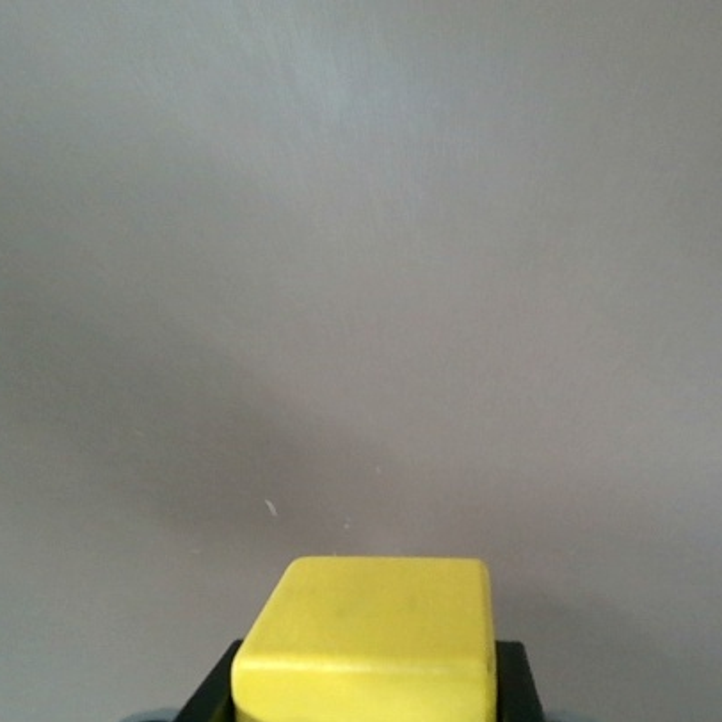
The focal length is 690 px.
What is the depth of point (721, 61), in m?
0.223
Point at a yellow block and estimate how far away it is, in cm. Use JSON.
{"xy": [363, 671], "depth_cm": 12.6}
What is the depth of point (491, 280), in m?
0.245
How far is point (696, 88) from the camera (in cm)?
22.6
